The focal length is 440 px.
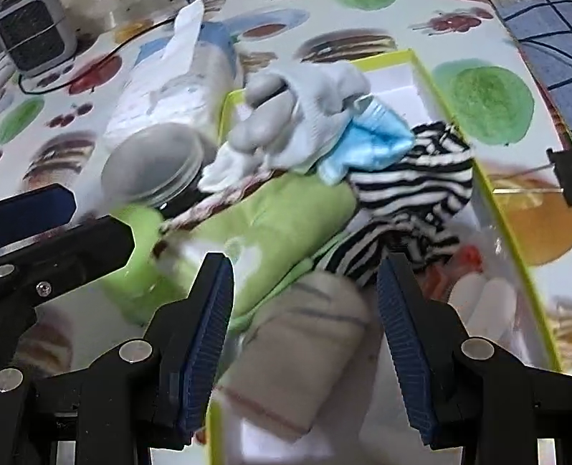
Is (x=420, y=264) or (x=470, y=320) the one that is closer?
(x=470, y=320)

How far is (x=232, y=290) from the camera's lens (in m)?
0.122

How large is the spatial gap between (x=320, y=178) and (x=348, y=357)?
0.101m

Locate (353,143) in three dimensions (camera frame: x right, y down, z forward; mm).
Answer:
(35, -46, 227)

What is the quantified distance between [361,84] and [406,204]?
69 mm

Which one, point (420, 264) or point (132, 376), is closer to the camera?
point (132, 376)

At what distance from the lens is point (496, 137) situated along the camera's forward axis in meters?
0.274

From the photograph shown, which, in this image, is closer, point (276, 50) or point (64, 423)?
point (64, 423)

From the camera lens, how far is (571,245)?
0.213 metres

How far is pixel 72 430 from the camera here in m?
0.072

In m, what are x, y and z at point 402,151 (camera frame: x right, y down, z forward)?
(0.061, -0.041, 0.222)

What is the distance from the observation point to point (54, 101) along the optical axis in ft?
1.655

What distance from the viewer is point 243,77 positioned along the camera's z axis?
39.6 cm

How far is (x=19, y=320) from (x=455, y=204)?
20.5 cm

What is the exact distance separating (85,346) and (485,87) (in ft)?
1.132

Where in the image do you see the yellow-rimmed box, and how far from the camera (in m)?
[430,87], 0.280 m

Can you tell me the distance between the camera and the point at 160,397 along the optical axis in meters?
0.076

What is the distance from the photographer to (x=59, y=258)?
0.125 m
